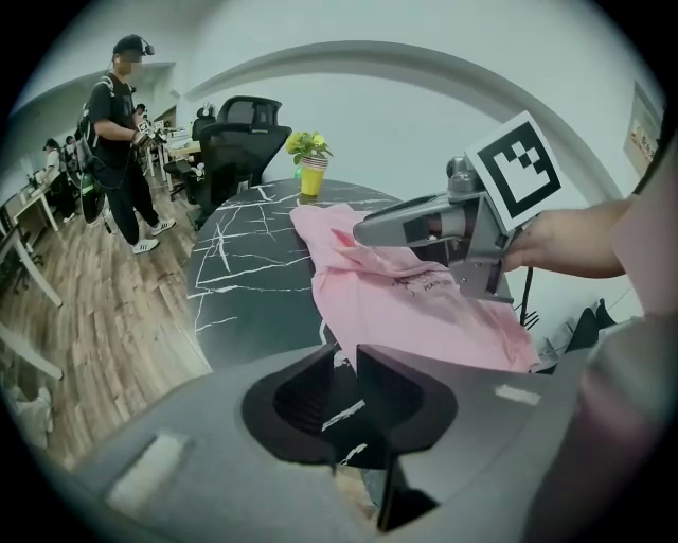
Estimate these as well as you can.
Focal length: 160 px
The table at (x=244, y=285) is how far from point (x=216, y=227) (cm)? 15.0 centimeters
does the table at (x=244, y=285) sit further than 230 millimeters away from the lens nope
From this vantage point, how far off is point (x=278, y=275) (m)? 0.203 meters
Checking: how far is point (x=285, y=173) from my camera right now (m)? 1.232 meters
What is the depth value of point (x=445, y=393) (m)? 0.046 meters
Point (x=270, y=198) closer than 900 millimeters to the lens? yep
